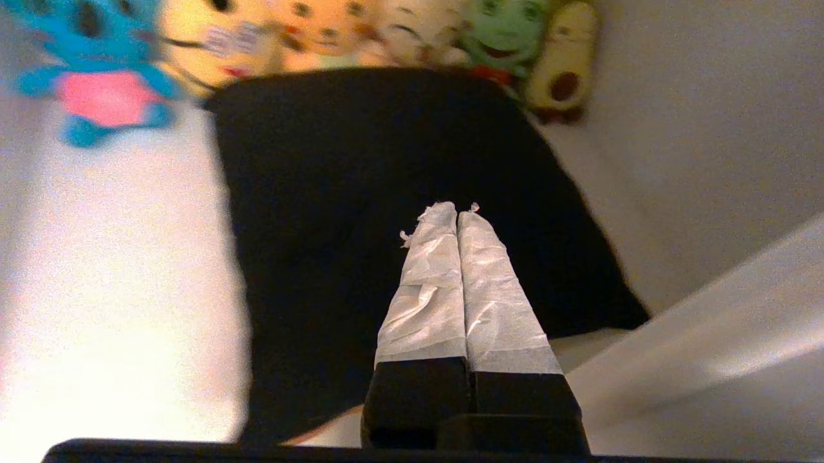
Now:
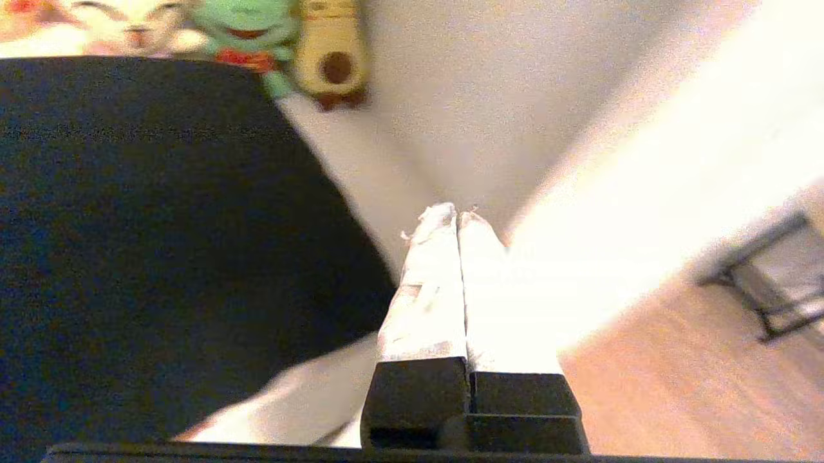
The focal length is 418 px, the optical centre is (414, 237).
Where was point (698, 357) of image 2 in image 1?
out of view
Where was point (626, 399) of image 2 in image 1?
out of view
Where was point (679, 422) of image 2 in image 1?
out of view
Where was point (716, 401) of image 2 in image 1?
out of view
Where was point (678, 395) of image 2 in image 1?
out of view
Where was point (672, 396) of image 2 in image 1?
out of view
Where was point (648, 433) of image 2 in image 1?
out of view
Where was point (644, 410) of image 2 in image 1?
out of view
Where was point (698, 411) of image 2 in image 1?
out of view
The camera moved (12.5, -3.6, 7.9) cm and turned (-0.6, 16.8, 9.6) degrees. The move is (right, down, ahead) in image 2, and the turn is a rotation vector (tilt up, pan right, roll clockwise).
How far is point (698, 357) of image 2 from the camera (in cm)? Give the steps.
Match in image 1: out of view, so can't triangulate
Depth by eye ≈ 138.6 cm
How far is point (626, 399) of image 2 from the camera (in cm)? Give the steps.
Match in image 1: out of view, so can't triangulate
Depth by eye ≈ 121.4 cm
